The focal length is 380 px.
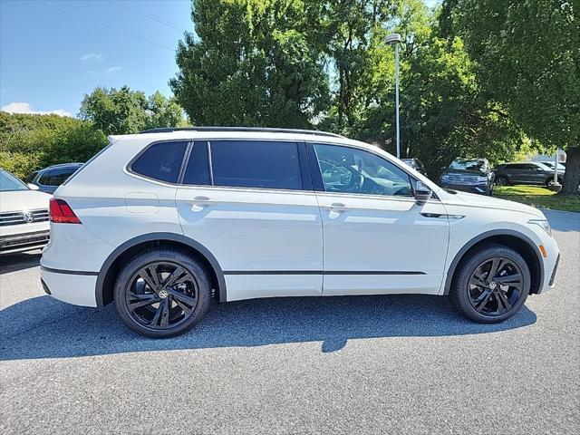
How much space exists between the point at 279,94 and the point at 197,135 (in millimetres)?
16606

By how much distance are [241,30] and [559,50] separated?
13.7 metres

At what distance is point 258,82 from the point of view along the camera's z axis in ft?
63.0

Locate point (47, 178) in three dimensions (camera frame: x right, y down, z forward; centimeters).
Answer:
(-613, -100, 952)

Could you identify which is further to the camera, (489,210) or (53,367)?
(489,210)

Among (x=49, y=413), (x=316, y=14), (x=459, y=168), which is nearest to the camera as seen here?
(x=49, y=413)

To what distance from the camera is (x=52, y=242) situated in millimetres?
3256

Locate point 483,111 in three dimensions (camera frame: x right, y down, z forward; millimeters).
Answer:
(9808, -5352, 19078)

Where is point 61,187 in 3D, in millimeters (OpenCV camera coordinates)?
(-2002, -266, 3293)

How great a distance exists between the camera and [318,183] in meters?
3.47

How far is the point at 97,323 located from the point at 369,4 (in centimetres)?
2370

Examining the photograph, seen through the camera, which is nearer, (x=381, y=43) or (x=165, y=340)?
(x=165, y=340)

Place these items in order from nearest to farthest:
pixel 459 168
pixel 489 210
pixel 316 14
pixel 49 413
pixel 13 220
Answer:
pixel 49 413, pixel 489 210, pixel 13 220, pixel 459 168, pixel 316 14

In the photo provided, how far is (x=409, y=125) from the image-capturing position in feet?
66.4

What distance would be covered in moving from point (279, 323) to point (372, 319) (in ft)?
3.04

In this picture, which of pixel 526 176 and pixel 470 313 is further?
pixel 526 176

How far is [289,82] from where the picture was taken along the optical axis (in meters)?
19.2

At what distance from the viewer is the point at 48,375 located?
9.29 ft

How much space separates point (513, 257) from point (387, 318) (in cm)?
134

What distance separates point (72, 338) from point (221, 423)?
191 centimetres

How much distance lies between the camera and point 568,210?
1203 cm

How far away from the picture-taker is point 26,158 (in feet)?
66.9

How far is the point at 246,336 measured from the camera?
11.3 feet
